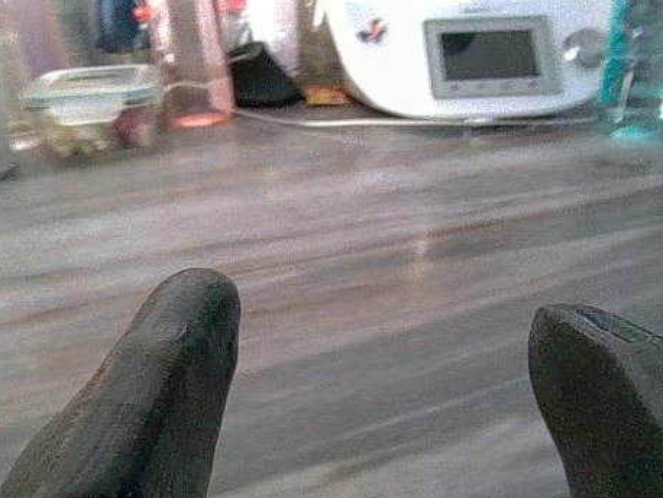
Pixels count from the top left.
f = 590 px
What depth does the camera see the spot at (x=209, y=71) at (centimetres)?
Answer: 64.1
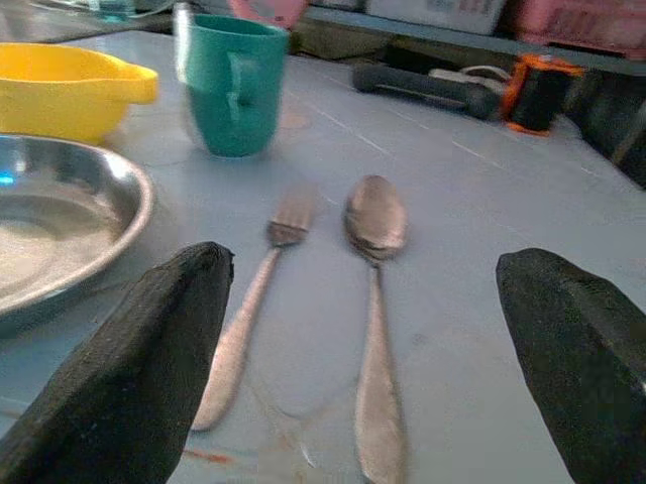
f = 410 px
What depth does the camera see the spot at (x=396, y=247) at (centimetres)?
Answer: 25.3
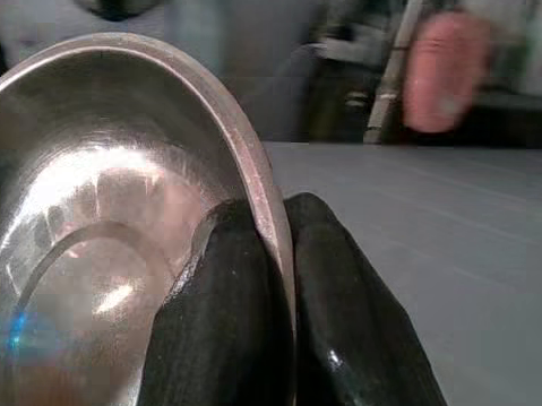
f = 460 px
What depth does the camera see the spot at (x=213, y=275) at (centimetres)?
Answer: 6.5
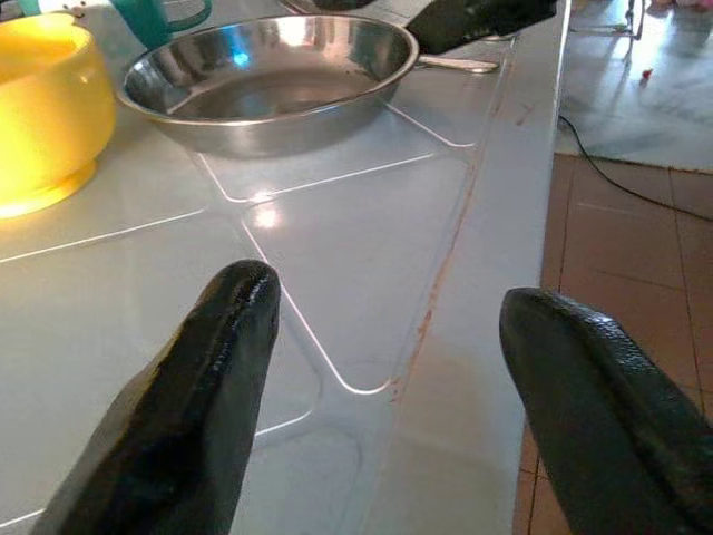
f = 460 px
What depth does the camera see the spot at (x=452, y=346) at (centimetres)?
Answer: 14.2
